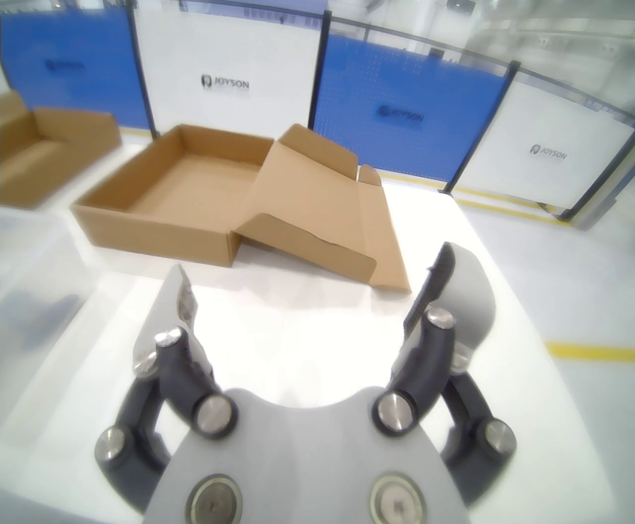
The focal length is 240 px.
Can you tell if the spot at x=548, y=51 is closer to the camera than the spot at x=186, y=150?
No
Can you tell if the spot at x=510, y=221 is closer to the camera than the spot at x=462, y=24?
No
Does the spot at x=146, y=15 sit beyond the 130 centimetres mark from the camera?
Yes
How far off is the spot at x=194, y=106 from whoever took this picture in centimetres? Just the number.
211
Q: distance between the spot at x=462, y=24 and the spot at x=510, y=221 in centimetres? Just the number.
187
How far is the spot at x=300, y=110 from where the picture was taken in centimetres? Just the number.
209
